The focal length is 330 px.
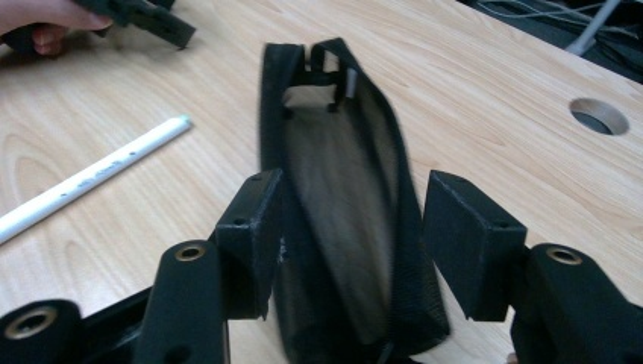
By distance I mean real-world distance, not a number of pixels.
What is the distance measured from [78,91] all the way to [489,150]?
345mm

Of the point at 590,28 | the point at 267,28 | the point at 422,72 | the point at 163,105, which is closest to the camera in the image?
the point at 163,105

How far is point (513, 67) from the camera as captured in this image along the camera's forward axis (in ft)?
1.099

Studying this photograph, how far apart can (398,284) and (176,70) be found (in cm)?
27.6

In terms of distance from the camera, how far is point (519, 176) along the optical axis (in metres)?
0.249

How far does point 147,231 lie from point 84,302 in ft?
0.160

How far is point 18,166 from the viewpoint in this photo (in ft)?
0.749

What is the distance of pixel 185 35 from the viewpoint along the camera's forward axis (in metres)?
0.303

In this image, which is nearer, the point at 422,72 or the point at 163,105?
the point at 163,105

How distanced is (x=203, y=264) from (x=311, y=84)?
21.5cm

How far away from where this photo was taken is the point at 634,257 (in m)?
0.214

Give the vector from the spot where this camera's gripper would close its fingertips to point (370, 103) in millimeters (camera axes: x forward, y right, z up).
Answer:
(97, 23, 59)

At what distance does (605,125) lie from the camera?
0.311 meters

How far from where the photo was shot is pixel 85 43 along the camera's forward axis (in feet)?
1.043

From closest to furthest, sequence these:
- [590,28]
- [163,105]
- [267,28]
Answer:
[163,105] → [267,28] → [590,28]

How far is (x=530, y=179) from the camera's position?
0.811ft

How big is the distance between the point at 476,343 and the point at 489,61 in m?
0.281

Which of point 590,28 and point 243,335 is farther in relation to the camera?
point 590,28

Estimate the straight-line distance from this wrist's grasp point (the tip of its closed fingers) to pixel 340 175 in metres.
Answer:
0.126

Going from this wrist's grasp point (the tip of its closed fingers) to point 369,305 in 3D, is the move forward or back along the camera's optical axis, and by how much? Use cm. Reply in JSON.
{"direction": "forward", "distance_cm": 7.1}

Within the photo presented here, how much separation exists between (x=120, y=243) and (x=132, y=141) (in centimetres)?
8.0

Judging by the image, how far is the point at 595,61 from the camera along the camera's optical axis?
1.529 meters

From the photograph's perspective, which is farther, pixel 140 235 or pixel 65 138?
pixel 65 138

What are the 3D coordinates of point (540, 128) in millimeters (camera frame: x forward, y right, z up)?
(282, 191, 47)

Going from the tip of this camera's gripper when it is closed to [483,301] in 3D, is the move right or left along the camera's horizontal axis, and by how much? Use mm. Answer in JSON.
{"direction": "right", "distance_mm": 29}

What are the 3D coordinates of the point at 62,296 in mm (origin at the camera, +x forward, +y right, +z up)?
(179, -141, -62)

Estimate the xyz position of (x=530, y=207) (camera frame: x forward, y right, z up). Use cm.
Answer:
(23.3, 14.9, -1.7)
